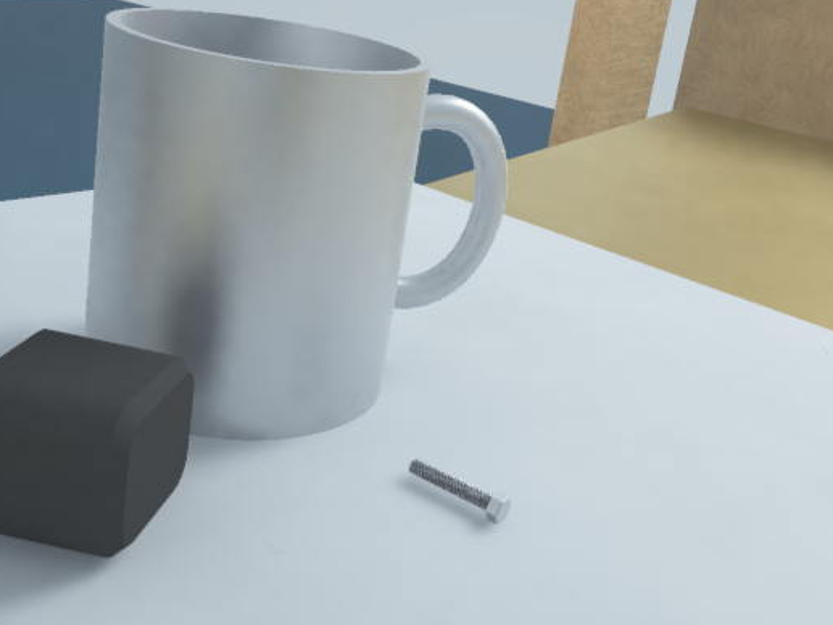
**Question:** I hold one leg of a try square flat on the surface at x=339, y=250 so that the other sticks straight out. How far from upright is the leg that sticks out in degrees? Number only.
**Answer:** 90

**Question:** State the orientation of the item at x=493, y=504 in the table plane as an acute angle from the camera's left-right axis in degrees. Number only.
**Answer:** 37

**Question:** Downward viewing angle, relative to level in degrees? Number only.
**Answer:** 21

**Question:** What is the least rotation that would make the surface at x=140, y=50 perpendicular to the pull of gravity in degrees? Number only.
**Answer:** 90

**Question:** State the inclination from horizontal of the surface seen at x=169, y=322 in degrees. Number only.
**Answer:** 90

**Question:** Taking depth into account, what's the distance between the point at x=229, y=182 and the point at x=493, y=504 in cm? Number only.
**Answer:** 9.7

